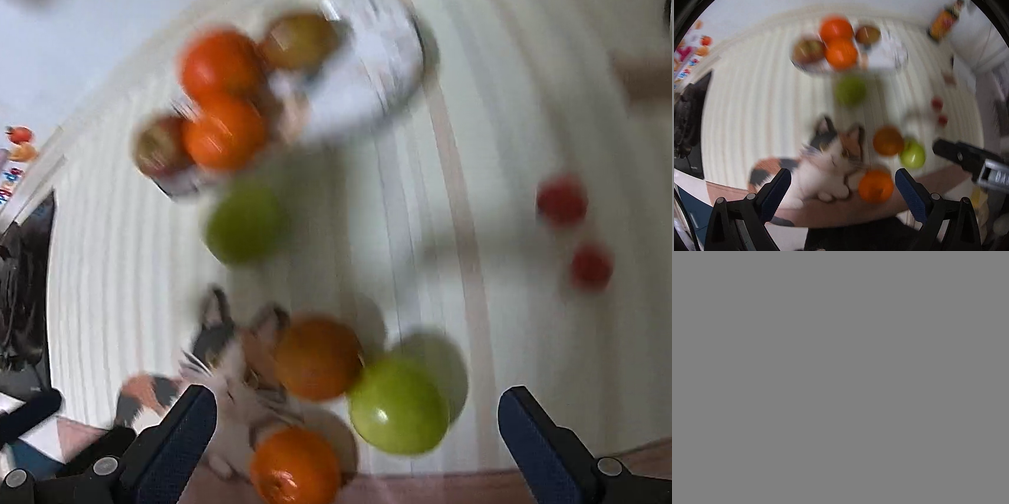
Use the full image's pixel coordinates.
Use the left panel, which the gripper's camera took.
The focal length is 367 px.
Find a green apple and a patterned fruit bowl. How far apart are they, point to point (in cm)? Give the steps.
Green apple: at (244, 223), depth ≈ 23.8 cm
Patterned fruit bowl: at (389, 64), depth ≈ 24.8 cm
Offset in the image plane ≈ 16.6 cm
Depth offset = 24.8 - 23.8 = 1.0 cm
Straight-line distance = √(offset in the image plane² + depth offset²) = √(16.6² + 1.0²) = 16.6 cm
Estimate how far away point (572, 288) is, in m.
0.198
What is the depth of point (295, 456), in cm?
20.9
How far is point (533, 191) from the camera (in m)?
0.212
